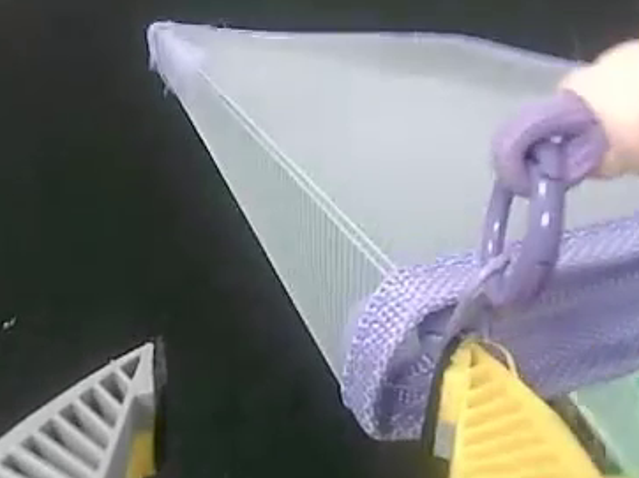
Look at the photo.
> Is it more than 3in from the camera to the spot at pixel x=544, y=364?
yes
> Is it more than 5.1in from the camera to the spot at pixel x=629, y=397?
yes
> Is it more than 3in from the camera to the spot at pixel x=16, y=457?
yes
